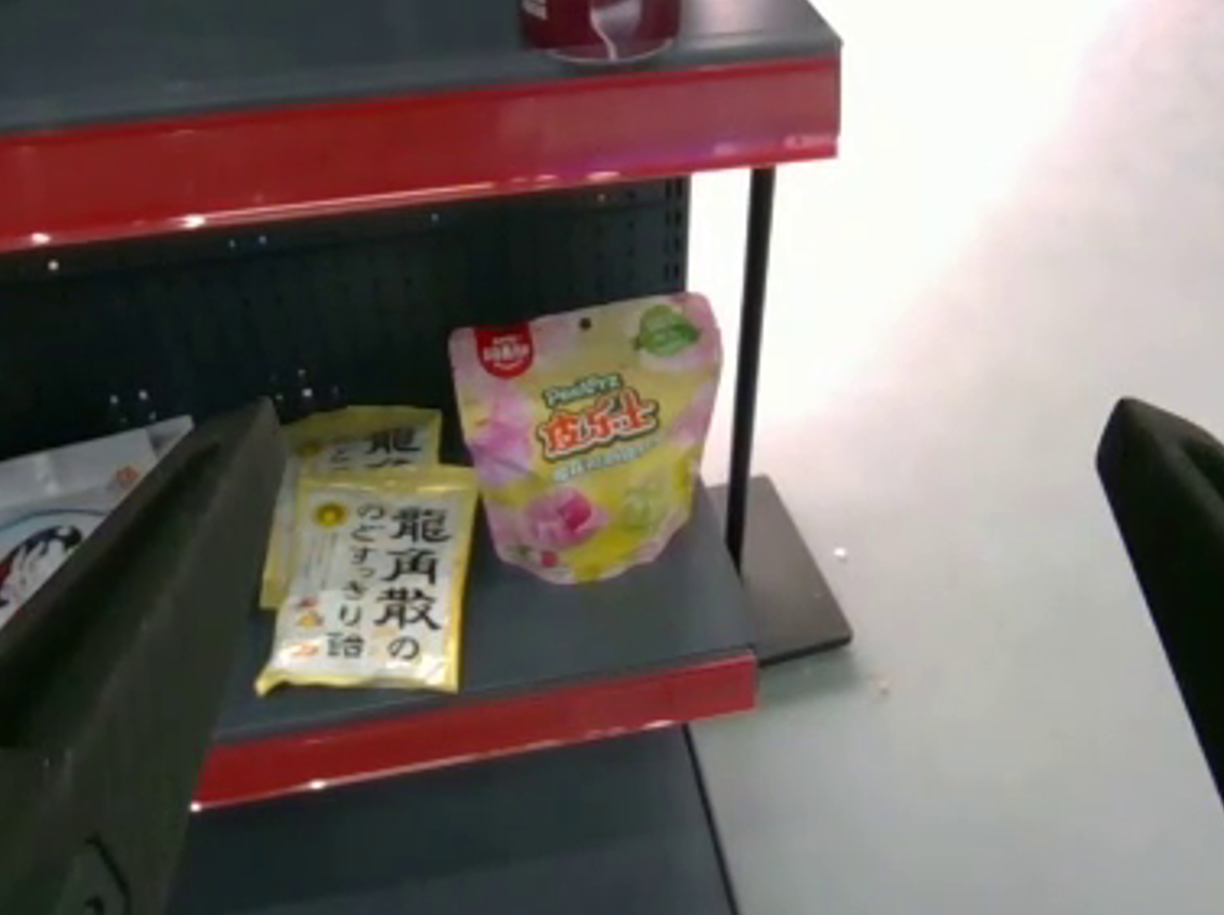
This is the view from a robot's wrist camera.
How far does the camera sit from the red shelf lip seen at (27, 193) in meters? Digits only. 0.402
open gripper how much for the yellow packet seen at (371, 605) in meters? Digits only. 0.119
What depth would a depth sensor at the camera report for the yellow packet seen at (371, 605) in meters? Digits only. 0.752
